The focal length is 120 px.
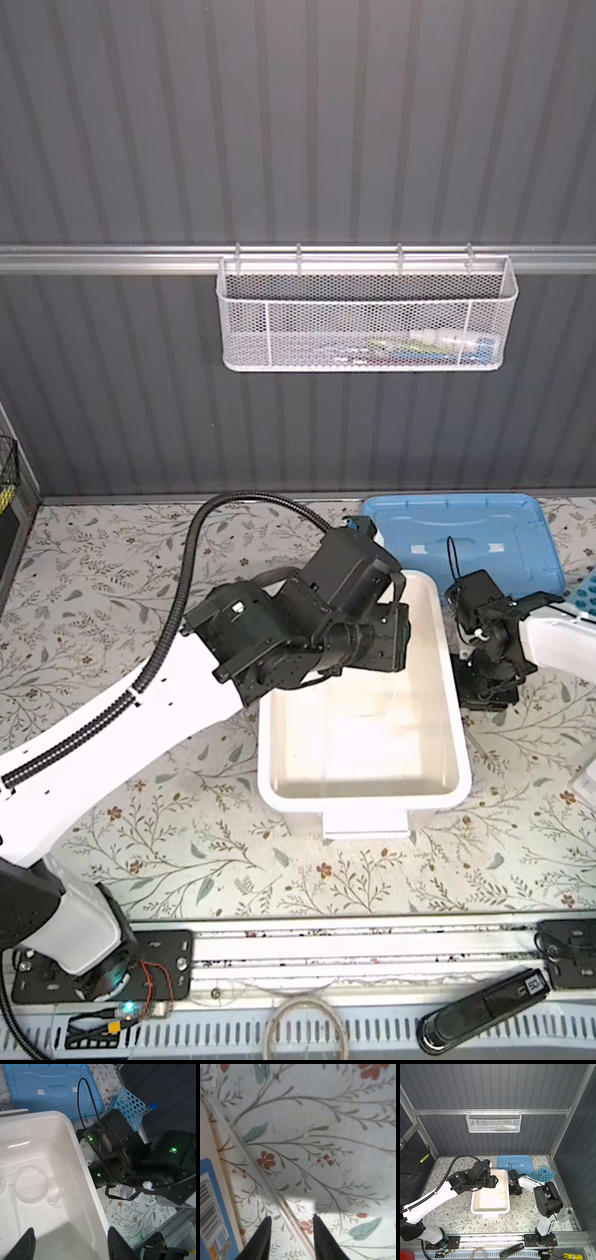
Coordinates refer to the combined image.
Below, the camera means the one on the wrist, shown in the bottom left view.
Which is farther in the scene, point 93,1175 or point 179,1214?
point 179,1214

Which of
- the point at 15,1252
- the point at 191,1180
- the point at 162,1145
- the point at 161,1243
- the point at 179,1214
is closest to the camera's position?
the point at 15,1252

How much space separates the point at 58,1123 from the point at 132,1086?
1.941 ft

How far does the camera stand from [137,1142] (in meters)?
0.221

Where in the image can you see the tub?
(82, 1160)

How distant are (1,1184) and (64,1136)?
217 mm

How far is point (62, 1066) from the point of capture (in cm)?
47.7

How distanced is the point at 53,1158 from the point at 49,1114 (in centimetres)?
14.3

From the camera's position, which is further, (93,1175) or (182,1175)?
(93,1175)

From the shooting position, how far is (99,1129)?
201 mm

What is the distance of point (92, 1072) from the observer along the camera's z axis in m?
0.560

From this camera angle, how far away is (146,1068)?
0.622m

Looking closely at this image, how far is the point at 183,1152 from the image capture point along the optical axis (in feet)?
0.574

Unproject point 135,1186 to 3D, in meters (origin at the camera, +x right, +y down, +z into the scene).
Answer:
(0.053, 0.034, 0.199)

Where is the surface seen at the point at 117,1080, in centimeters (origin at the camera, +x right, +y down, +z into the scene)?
(8.7, -36.3, 63.0)

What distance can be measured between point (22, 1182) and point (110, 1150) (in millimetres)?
258

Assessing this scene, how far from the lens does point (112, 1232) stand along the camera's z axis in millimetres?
89

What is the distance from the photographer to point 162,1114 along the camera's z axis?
621 mm
